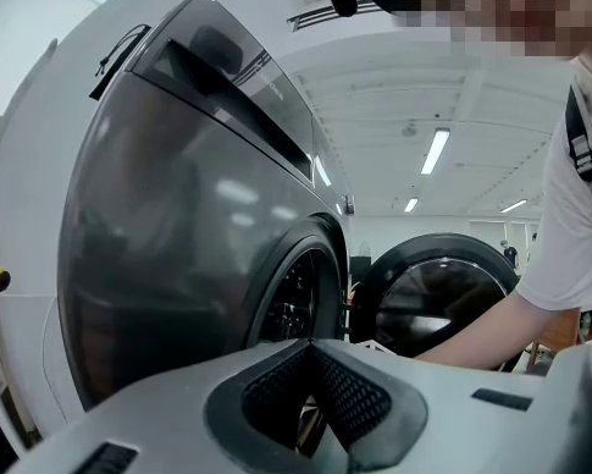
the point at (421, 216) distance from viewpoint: 526.3cm
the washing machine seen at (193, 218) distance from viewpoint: 9.9cm
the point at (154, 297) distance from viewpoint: 7.7cm
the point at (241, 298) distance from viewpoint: 13.0cm
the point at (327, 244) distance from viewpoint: 37.2cm
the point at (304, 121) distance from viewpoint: 22.9cm
